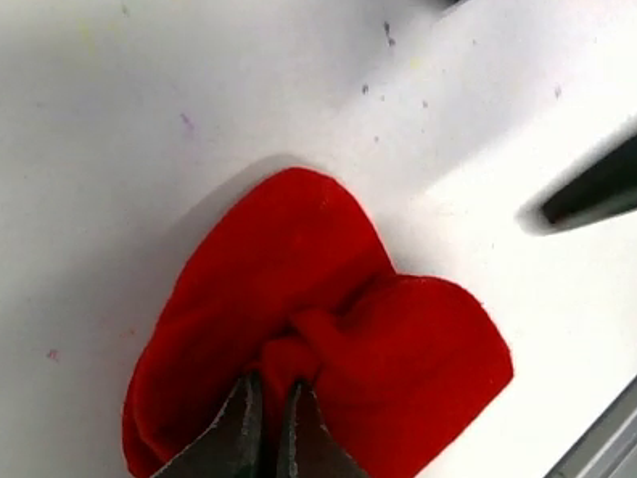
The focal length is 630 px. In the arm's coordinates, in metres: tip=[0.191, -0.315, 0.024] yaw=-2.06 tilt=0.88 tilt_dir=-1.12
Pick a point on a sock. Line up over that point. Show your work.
Sock: pixel (291, 293)
Going straight down, the gripper lands at: (246, 375)
Offset right in the picture: about 0.007 m
Offset up in the picture: about 0.022 m
Picture right, in the arm's axes = (cos(yaw), sin(yaw)) = (cos(-2.06), sin(-2.06)) = (-0.470, -0.883)
Picture up, in the arm's axes = (-sin(yaw), cos(yaw)) = (0.883, -0.470)
Move = offset right * picture right + offset up * picture up = 0.007 * (-0.470, -0.883) + 0.022 * (0.883, -0.470) = (0.016, -0.017) m
Goal = tip + move = (0.191, -0.315) + (0.016, -0.017) = (0.207, -0.332) m
Distance to move = sqrt(0.016^2 + (-0.017)^2) = 0.023 m
Lined up before the move (within 0.02 m)? 0.023 >= 0.02, so no
